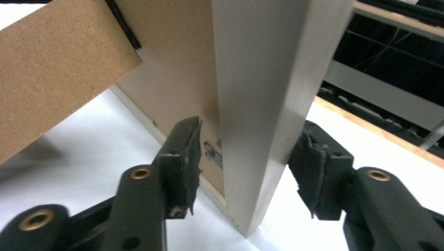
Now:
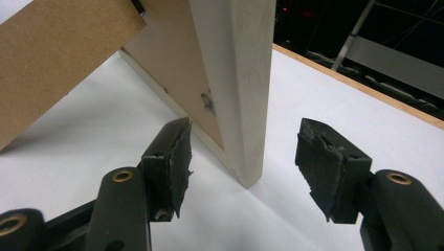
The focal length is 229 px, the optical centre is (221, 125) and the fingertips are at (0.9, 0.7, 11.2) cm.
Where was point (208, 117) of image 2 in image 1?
[211, 166]
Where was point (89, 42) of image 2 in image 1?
[71, 79]
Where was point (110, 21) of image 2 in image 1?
[99, 57]
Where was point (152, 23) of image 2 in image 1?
[149, 61]
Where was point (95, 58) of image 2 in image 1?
[78, 98]
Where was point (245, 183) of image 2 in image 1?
[244, 232]
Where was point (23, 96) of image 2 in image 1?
out of view
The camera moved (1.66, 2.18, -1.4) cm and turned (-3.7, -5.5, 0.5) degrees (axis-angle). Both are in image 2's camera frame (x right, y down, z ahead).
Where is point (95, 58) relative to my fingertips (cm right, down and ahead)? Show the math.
Same point in image 1: (78, 98)
Lens distortion: small
Without the rotation = (78, 98) rotated by (3.7, 5.5, -0.5) degrees = (105, 86)
Parallax in y = 86 - 58 = 28 px
Pixels from centre = 86 - 125 = -39 px
Depth = (focal length * move down - pixels from centre * move ahead) / parallax = (229 * 2.18 - (-39) * (-1.4)) / 28 = (499.22 - 54.6) / 28 = 444.62 / 28 = 15.9 cm
Right of the camera = (x - centre x) * depth / focal length = (95 - 221) * 15.9 / 229 = -8.7 cm
Down from the camera = (y - centre y) * depth / focal length = (58 - 125) * 15.9 / 229 = -4.7 cm
From the fingertips = (right, down, depth) - fingertips = (-8.7, -4.7, 15.9) - (0.9, 0.7, 11.2) = (-9.6, -5.4, 4.7) cm
Between the fingers? no
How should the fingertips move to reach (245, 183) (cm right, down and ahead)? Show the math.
Same point in image 1: (244, 232)
Lens distortion: small
Without the rotation = (244, 232) rotated by (3.7, 5.5, -0.5) degrees = (266, 216)
Parallax in y = 216 - 183 = 33 px
Pixels from centre = 216 - 125 = 91 px
Depth = (focal length * move down - pixels from centre * move ahead) / parallax = (229 * 2.18 - 91 * (-1.4)) / 33 = (499.22 - (-127.4)) / 33 = 626.62 / 33 = 19.0 cm
Right of the camera = (x - centre x) * depth / focal length = (245 - 221) * 19.0 / 229 = 2.0 cm
Down from the camera = (y - centre y) * depth / focal length = (183 - 125) * 19.0 / 229 = 4.8 cm
From the fingertips = (right, down, depth) - fingertips = (2.0, 4.8, 19.0) - (0.9, 0.7, 11.2) = (1.1, 4.1, 7.8) cm
Between the fingers? no
